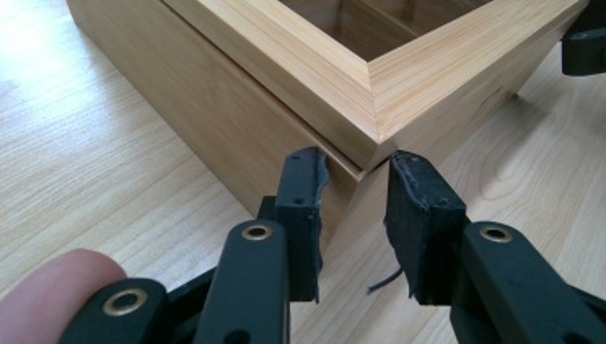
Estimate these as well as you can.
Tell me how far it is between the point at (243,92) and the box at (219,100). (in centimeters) 2.6
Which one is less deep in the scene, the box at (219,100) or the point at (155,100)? box at (219,100)
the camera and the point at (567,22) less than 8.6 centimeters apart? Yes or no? No.
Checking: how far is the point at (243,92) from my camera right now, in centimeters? 11.7
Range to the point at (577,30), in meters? 0.239
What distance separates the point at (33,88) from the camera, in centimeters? 20.0
